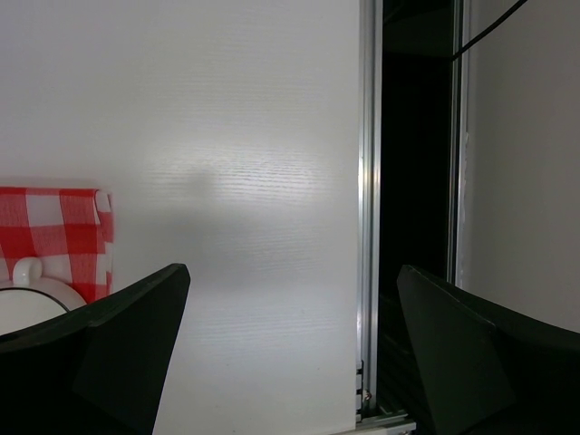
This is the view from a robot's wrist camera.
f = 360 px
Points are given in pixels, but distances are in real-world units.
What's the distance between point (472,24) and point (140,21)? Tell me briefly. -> 409 mm
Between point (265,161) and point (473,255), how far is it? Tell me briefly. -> Roughly 342 mm in a straight line.
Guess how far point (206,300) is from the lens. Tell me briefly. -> Around 397 mm.
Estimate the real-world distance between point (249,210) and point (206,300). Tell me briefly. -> They're about 111 mm apart.
